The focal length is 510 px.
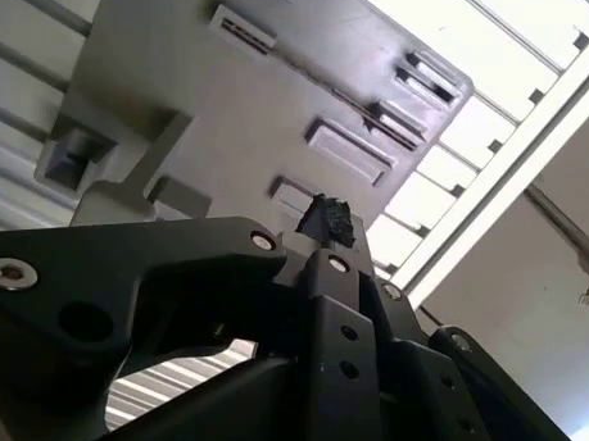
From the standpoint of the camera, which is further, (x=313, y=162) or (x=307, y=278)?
(x=313, y=162)

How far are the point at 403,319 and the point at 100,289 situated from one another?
0.217 ft

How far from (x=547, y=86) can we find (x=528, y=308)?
1.215 meters

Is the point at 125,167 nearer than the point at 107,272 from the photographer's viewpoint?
No

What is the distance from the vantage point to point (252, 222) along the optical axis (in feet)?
0.382

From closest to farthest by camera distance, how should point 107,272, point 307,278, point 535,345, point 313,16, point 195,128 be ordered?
point 107,272
point 307,278
point 313,16
point 195,128
point 535,345

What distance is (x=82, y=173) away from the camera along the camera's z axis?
0.325 m

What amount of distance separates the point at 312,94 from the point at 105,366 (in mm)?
277

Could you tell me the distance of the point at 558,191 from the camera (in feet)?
4.009

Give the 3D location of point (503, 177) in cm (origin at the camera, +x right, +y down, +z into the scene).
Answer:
(15.0, -3.1, 36.0)

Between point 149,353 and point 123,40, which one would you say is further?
point 123,40

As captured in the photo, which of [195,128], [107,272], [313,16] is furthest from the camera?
[195,128]

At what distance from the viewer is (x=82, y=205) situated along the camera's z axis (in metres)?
0.208

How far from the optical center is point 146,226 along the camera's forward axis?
0.316 ft

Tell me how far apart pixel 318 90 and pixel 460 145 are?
0.345ft

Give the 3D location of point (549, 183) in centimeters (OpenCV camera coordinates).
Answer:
(62.3, -8.9, 121.3)

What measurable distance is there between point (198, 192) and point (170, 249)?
0.264 m

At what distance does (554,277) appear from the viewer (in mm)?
1338

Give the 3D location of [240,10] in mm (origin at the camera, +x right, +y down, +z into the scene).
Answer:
(-31, -121, 301)

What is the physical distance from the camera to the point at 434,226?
37.6 centimetres

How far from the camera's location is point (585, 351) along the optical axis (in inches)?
57.71

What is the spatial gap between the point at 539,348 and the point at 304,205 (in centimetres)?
137.6

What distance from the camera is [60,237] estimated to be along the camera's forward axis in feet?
0.272
